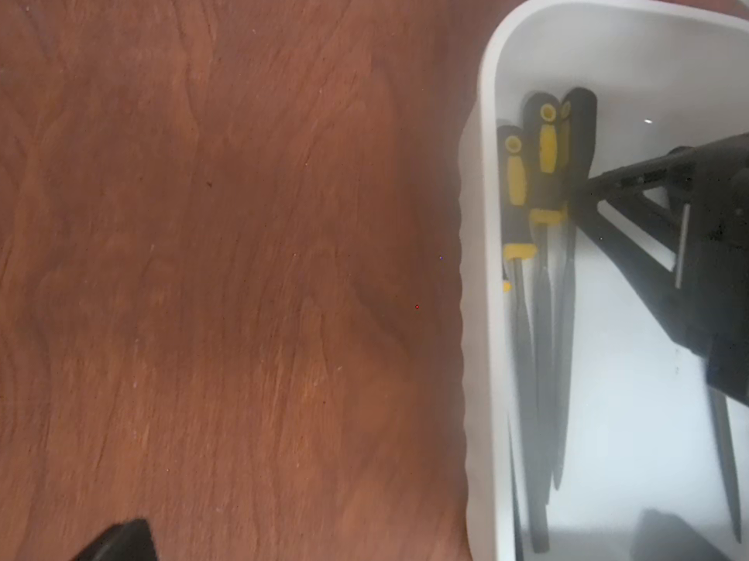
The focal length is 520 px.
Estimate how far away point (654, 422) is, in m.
0.245
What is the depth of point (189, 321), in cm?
21.9
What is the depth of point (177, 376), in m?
0.213
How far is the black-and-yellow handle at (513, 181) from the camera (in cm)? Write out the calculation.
Actual size ≈ 6.5 cm
Edge pixels: (509, 126), (520, 259)
Apparent size = √((520 - 509)² + (259 - 126)²) = 133 px
Distance = focal length × actual size / apparent size = 520 × 6.5 / 133 = 25.4 cm
